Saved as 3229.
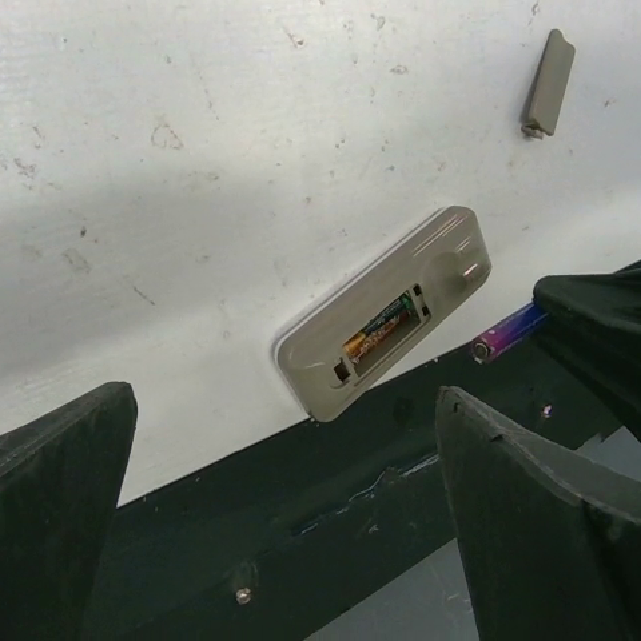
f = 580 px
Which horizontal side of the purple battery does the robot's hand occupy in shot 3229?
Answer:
left
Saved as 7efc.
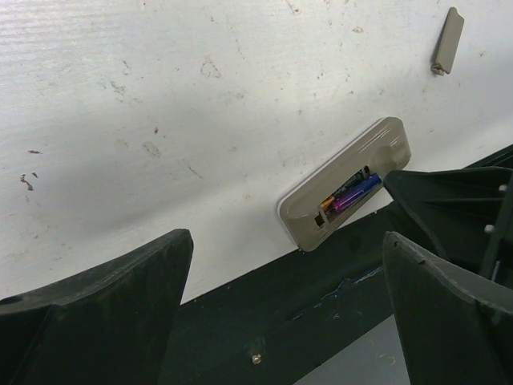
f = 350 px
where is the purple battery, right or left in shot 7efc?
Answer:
right
